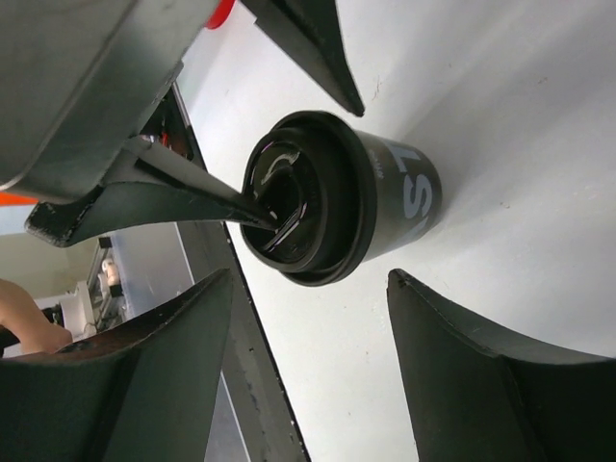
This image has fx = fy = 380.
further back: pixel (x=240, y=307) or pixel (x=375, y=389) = Pixel (x=240, y=307).
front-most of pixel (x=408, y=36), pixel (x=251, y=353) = Pixel (x=408, y=36).
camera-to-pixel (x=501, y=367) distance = 61 millimeters.
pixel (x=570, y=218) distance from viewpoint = 185 millimeters.
